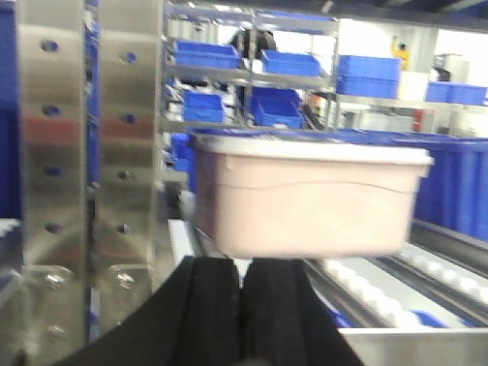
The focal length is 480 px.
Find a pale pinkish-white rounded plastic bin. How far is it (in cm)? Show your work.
Position in the image: (277, 198)
Opposite edges: (196, 194), (412, 207)
Apparent size = √((412 - 196)² + (207 - 194)²) = 216 px
Actual size ≈ 29.0 cm
Distance from the camera = focal length × actual size / apparent size = 480 × 29.0 / 216 = 64.4 cm
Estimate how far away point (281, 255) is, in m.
0.593
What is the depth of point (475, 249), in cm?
72.5
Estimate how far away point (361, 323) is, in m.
0.461
